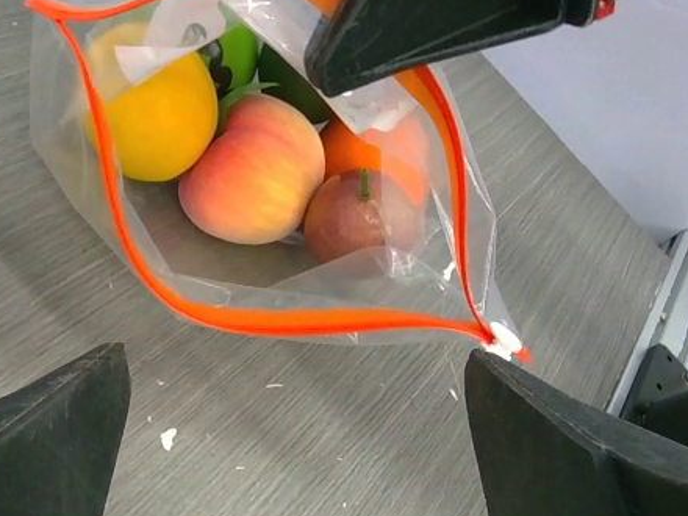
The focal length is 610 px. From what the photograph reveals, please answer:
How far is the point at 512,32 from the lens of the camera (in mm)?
203

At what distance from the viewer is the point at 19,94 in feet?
1.082

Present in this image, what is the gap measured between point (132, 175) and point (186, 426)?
12.4 centimetres

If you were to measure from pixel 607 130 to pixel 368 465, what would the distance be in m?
0.508

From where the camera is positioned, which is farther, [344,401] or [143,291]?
[344,401]

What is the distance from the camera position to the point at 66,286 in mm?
287

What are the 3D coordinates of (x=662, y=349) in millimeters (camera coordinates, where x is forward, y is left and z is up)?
(519, -263, -76)

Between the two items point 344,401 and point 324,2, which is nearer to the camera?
point 324,2

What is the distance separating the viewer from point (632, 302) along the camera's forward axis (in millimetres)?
554

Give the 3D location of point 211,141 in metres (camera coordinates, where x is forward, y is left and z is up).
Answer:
(0.315, 0.068, 0.060)

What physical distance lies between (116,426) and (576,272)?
1.530ft

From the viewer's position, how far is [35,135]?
313 mm

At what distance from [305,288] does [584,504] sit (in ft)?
0.843

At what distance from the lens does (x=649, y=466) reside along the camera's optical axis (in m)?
0.078

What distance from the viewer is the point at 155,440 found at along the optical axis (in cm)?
27.3

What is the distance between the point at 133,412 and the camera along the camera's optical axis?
0.274 metres

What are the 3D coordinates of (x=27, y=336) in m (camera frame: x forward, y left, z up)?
(0.266, 0.143, -0.035)

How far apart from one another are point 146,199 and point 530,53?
0.500 metres

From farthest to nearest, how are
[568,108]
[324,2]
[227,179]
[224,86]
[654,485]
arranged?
[568,108] > [224,86] > [227,179] > [324,2] > [654,485]

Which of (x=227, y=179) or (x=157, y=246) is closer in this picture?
(x=227, y=179)

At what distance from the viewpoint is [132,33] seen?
20.1 cm

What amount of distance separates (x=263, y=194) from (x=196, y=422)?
0.117 meters

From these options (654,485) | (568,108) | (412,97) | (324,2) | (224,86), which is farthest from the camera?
(568,108)
